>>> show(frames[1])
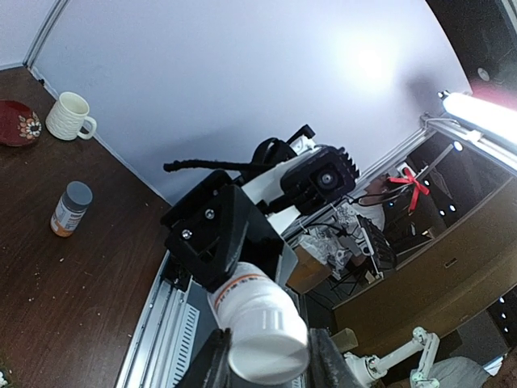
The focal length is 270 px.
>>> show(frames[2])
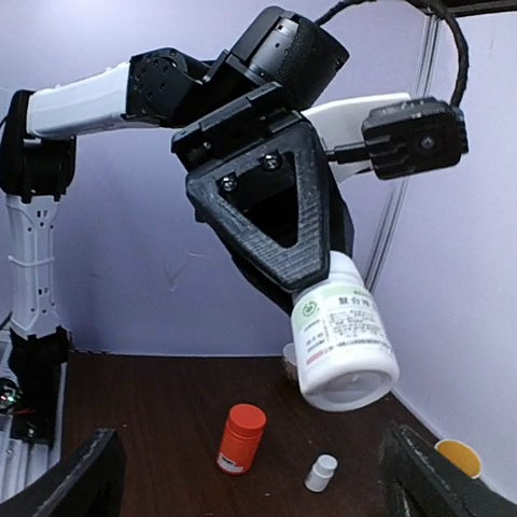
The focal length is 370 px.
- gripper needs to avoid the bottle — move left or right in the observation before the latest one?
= right
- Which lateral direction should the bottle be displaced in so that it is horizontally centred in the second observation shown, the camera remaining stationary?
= left
